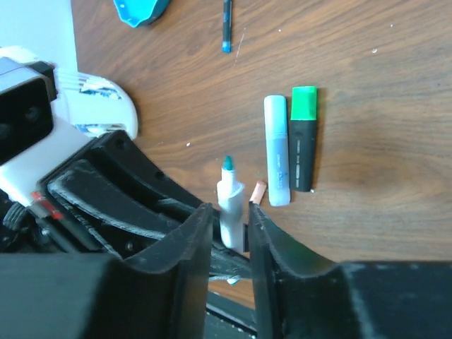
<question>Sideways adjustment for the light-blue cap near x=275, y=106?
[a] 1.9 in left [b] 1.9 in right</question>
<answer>[b]</answer>
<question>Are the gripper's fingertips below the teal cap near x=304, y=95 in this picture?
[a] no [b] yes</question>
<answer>[b]</answer>
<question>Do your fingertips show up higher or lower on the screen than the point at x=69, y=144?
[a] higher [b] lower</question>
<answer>[b]</answer>
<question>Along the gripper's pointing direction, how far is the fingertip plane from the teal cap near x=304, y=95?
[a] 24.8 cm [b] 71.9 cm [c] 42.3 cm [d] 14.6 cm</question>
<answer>[d]</answer>
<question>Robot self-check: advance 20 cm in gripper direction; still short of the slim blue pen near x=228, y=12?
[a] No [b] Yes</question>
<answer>[b]</answer>
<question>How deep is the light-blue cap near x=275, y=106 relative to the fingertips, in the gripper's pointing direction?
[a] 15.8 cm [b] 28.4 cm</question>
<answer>[a]</answer>
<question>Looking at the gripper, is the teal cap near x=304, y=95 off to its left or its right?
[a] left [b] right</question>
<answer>[b]</answer>
